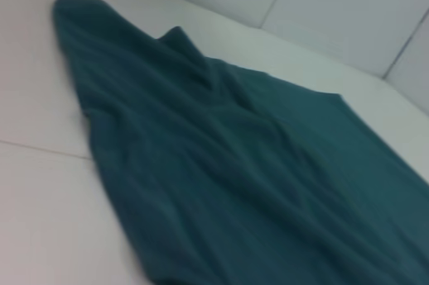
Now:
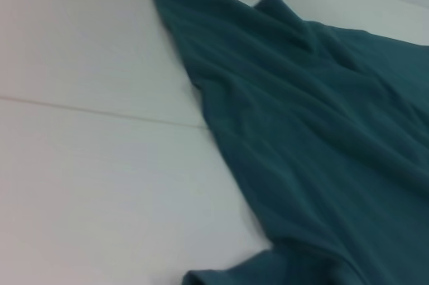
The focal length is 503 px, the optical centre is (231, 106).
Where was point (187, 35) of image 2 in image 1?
[84, 61]
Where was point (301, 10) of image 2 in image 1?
[206, 47]
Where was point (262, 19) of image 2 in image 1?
[166, 52]
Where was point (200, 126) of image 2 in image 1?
[84, 157]
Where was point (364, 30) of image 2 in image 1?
[266, 73]
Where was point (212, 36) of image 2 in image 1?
[111, 65]
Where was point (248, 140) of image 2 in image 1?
[134, 174]
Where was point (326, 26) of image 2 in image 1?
[230, 65]
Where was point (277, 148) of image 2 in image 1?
[163, 184]
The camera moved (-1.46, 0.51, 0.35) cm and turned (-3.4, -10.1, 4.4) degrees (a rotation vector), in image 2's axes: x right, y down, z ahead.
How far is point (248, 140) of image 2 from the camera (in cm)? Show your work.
Same point in image 1: (134, 174)
Lens distortion: small
With the camera's turn undone = (134, 174) rotated by (3.4, 10.1, -4.4) degrees = (228, 147)
Shift in x = 228 − 248 = -20 px
Pixels from centre = 228 − 231 = -3 px
Depth = (focal length × move right − pixels from centre × move ahead) / shift = (503 × (-1.46) − (-3) × 0.35) / (-20) = (-734.38 − (-1.05)) / (-20) = -733.33 / (-20) = 36.7 cm
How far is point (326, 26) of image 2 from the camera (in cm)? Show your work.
Same point in image 1: (230, 65)
Lens distortion: small
With the camera's turn undone = (230, 65) rotated by (3.4, 10.1, -4.4) degrees = (315, 31)
Shift in x = 315 − 326 = -11 px
Pixels from centre = 315 − 231 = 84 px
Depth = (focal length × move right − pixels from centre × move ahead) / shift = (503 × (-1.46) − 84 × 0.35) / (-11) = (-734.38 − 29.4) / (-11) = -763.78 / (-11) = 69.4 cm
